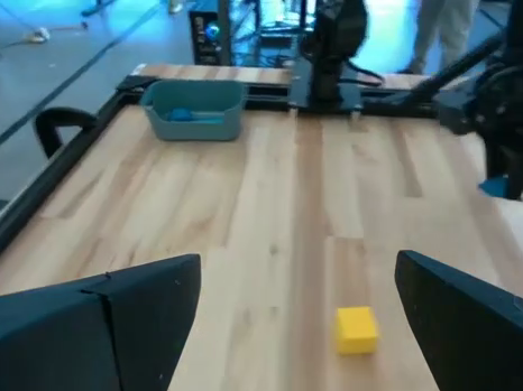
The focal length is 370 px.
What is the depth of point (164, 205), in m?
0.462
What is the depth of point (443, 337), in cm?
8.2
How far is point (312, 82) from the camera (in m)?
0.617
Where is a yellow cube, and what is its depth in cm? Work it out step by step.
Position in the image: (356, 329)
Edge pixels: (355, 307), (357, 354)
Span in pixels = sqrt((357 - 355)^2 + (354 - 307)^2) = 47 px
Physical span ≈ 4.0 cm
Depth = focal length * physical span / span in pixels = 370 * 4.0 / 47 = 31.5 cm
